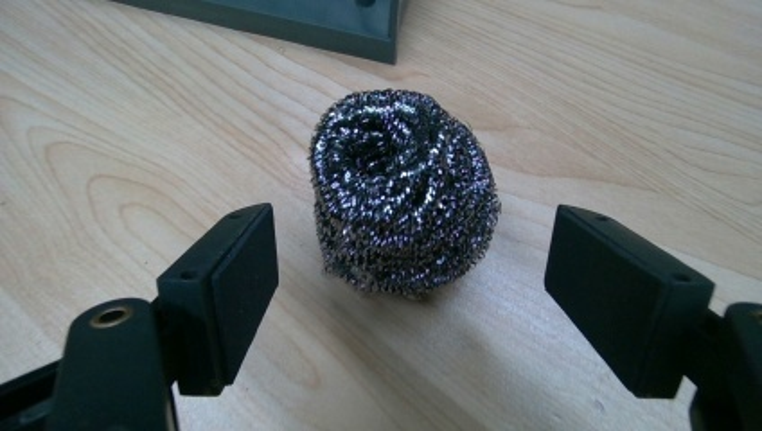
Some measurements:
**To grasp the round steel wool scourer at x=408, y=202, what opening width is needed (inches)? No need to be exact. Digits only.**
2

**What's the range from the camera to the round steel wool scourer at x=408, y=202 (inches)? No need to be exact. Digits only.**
4

